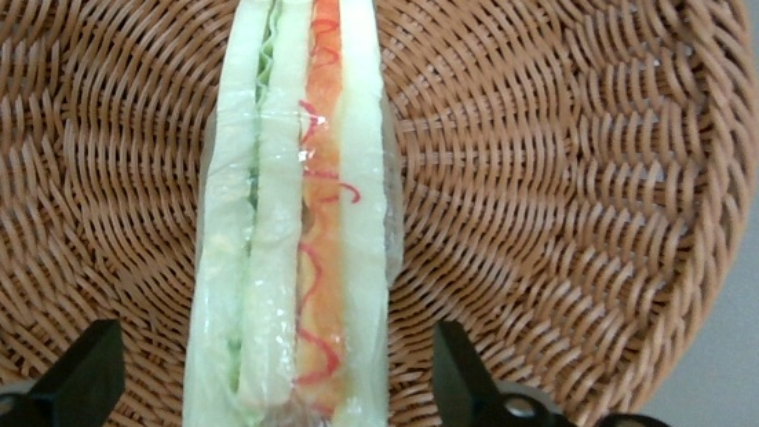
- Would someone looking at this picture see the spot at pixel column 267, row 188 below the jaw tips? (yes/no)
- No
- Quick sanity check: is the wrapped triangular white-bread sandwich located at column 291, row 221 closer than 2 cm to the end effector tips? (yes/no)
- No
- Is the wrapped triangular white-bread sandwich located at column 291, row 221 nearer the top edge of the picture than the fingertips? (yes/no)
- Yes
